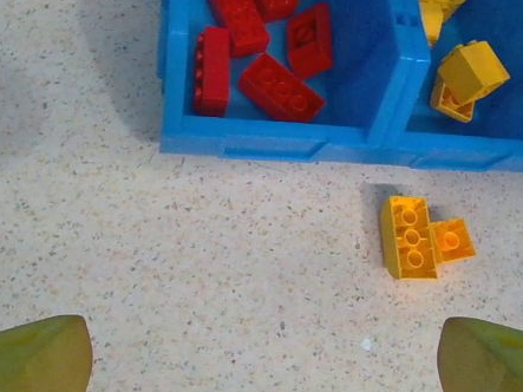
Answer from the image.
> If the goal is to get the yellow brick seen at (404,215) farther from the photo's vertical midline, should I tap its right or left side?
left
> Placing a thin print of this photo face up on a lightbox and looking down, which side would the yellow lego seen at (472,72) appear on: right or left?
right
